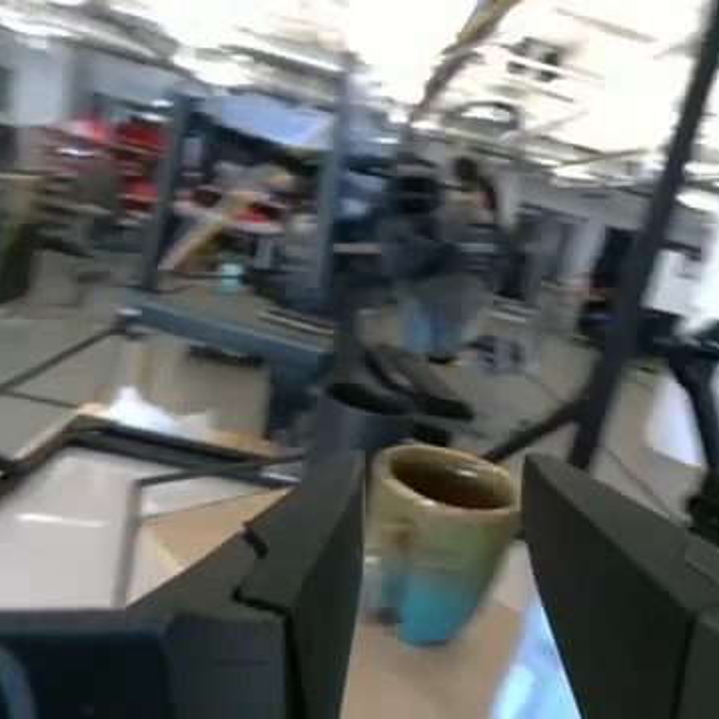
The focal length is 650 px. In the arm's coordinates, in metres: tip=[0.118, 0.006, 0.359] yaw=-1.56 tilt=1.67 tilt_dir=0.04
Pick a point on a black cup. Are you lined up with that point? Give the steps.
Black cup: pixel (350, 416)
Going straight down, the gripper lands: below the image
Offset right in the image ≈ -0.012 m
Offset up in the image ≈ 0.341 m
Image right, in the arm's axes = (cos(yaw), sin(yaw)) = (cos(-1.56), sin(-1.56)) = (0.011, -1.000)
Image up, in the arm's axes = (-sin(yaw), cos(yaw)) = (1.000, 0.011)
Move = offset right * image right + offset up * image up = -0.012 * (0.011, -1.000) + 0.341 * (1.000, 0.011) = (0.341, 0.016) m
Target = tip + move = (0.118, 0.006) + (0.341, 0.016) = (0.459, 0.022) m
Distance to move = sqrt(0.341^2 + 0.016^2) = 0.341 m
Lined up (within 0.02 m)? 0.341 >= 0.02, so no
